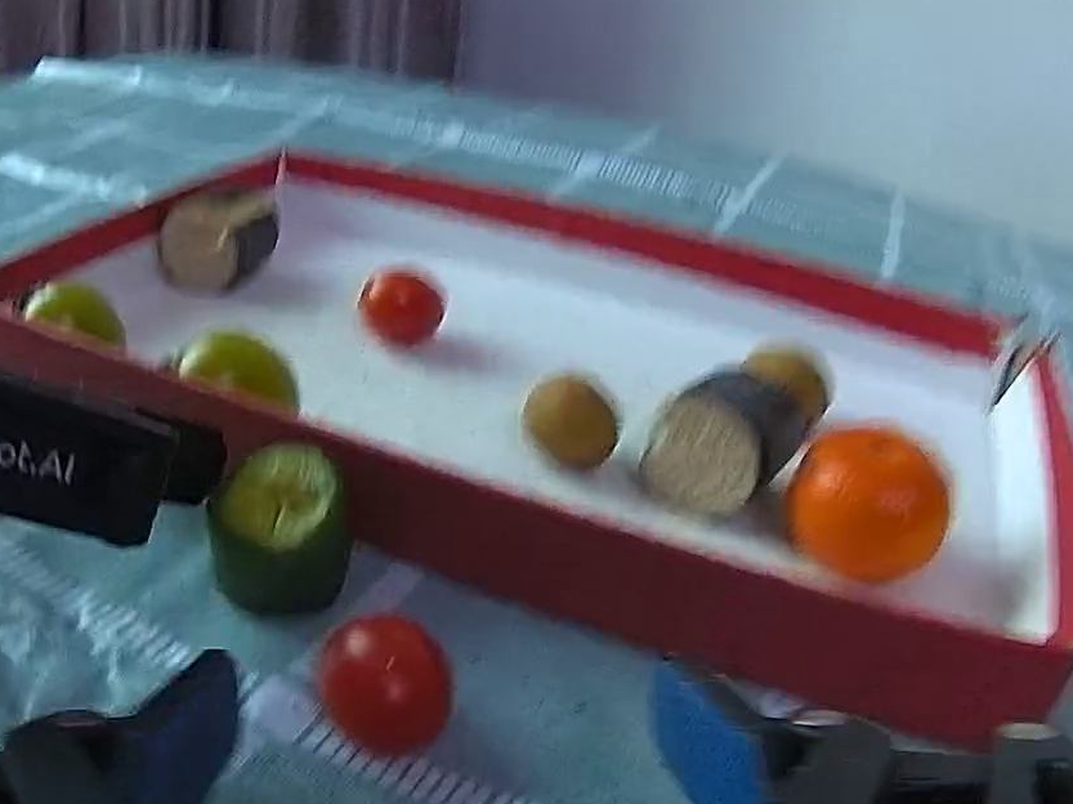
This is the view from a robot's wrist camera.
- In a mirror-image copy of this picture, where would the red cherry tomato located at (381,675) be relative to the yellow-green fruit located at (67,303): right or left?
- Left
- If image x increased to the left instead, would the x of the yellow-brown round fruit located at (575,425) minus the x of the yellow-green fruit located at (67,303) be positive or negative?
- Negative
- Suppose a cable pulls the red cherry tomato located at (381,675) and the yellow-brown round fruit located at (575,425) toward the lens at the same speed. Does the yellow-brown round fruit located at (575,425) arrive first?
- No
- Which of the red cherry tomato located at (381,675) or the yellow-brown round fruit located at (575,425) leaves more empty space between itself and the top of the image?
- The red cherry tomato
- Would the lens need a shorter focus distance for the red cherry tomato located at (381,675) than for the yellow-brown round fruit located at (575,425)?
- Yes
